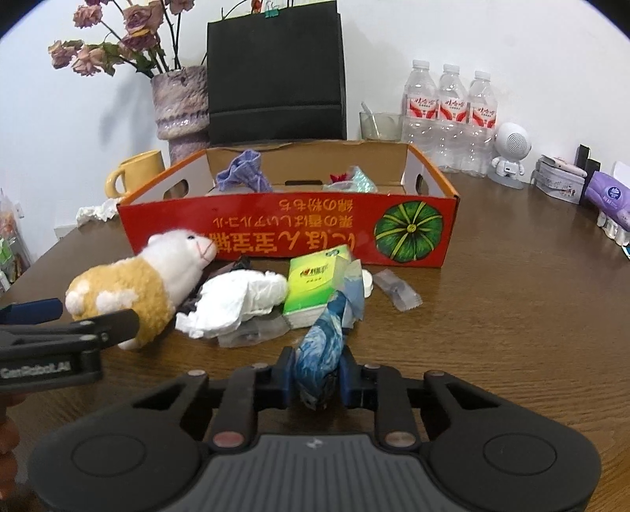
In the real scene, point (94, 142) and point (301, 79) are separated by 71 centimetres, point to point.
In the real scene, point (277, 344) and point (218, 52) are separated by 53 centimetres, point to point.
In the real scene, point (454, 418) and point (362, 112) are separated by 60 centimetres, point to point.
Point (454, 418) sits 6 centimetres from the camera.
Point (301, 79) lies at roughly 41 centimetres from the camera.
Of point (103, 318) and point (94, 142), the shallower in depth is point (103, 318).
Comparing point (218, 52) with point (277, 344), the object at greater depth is point (218, 52).
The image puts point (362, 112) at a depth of 52 centimetres.
